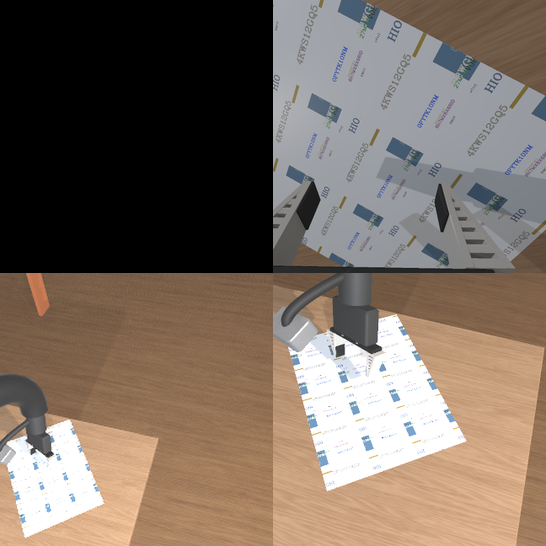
Between the point at <403, 190> and the point at <542, 60>, the one that lies farther from the camera is the point at <403, 190>.
The depth of the point at <335, 236> is 15 cm.
The distance between the lens and the point at <500, 174> is 12 cm.
The direct distance between the point at <340, 140> and the point at <403, 190> works out to 6 cm.
From the lens, the point at <340, 140> is about 13 cm away.
Taking depth into account, the point at <470, 121> and the point at <542, 60> are 5 cm apart.
The point at <490, 204> has a depth from the camera of 13 cm.
